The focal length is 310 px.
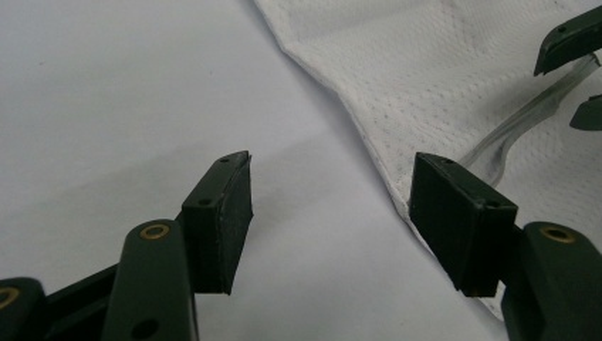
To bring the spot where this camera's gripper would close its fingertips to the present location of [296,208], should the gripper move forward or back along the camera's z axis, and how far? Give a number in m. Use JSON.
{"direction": "forward", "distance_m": 0.029}

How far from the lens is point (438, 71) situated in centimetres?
19.6

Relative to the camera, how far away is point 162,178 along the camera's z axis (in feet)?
0.423

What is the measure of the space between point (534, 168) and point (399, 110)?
0.101 metres

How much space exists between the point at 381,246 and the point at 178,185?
95 millimetres

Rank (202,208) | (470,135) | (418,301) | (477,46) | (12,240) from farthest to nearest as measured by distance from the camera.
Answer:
(477,46) > (470,135) > (418,301) > (12,240) > (202,208)

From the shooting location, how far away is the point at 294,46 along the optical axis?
0.167m

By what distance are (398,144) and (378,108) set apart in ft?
0.070

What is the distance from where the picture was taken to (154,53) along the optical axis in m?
0.147

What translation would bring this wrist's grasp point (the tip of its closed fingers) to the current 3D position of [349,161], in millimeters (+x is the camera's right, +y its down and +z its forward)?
(15, -7, 45)

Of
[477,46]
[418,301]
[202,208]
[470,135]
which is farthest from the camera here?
[477,46]

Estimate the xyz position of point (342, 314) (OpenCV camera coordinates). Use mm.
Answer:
(18, 61, 130)

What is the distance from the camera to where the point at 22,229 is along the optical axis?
4.34 inches

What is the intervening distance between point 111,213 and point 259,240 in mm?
59

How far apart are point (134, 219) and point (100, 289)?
0.064 m

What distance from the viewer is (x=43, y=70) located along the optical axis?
0.429ft

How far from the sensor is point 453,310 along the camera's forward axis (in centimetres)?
14.4

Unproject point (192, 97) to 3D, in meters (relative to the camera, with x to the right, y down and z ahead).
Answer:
(-0.051, -0.035, 0.145)

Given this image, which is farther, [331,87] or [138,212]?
[331,87]

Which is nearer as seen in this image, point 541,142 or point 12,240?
point 12,240

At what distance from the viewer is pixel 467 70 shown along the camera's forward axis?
0.202 m

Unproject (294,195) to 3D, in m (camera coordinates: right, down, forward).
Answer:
(-0.003, 0.011, 0.142)

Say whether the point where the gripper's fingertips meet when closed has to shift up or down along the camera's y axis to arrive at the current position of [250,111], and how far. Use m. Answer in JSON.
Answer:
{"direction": "up", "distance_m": 0.031}

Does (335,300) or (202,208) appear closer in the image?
(202,208)

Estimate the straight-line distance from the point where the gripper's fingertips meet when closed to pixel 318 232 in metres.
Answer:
0.038

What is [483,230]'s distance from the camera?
0.072 metres

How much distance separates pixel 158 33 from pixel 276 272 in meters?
0.128
